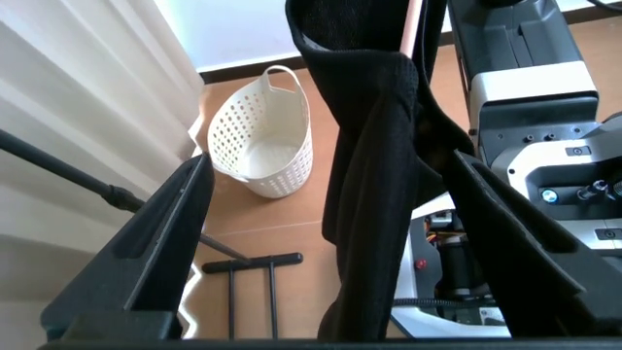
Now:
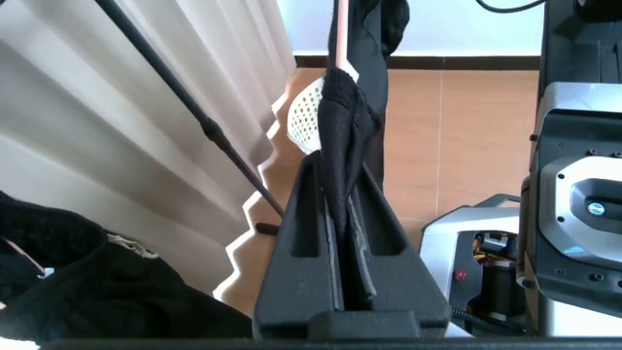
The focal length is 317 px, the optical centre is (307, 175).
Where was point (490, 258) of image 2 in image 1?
[441, 236]
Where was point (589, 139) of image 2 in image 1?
[523, 125]
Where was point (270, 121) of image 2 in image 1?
[190, 148]
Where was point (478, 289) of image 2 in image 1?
[440, 272]
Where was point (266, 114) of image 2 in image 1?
[184, 142]
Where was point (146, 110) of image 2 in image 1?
[24, 184]
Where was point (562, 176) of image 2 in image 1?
[512, 171]
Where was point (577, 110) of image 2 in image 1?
[507, 99]
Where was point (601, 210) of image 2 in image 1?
[554, 196]
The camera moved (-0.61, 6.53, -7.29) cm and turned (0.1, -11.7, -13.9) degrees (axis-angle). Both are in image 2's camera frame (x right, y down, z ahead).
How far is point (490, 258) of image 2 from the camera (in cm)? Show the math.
Match in image 1: (441, 236)
Lens distortion: small
Corrected for the turn = (441, 236) rotated by (-0.1, 11.7, 13.9) degrees = (503, 286)
Parallax in y = 286 - 258 = 28 px
Pixels from centre = 286 - 175 = 111 px
Depth = (focal length * move down - pixels from centre * move ahead) / parallax = (317 * 6.53 - 111 * (-7.29)) / 28 = (2070.01 - (-809.19)) / 28 = 2879.2 / 28 = 102.8 cm
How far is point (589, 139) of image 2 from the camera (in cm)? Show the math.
Match in image 1: (523, 125)
Lens distortion: small
Corrected for the turn = (523, 125) rotated by (-0.1, 11.7, 13.9) degrees = (642, 188)
Parallax in x = 642 - 589 = 53 px
Pixels from centre = 642 - 307 = 335 px
Depth = (focal length * move right - pixels from centre * move ahead) / parallax = (317 * (-0.61) - 335 * (-7.29)) / 53 = (-193.37 - (-2442.15)) / 53 = 2248.78 / 53 = 42.4 cm
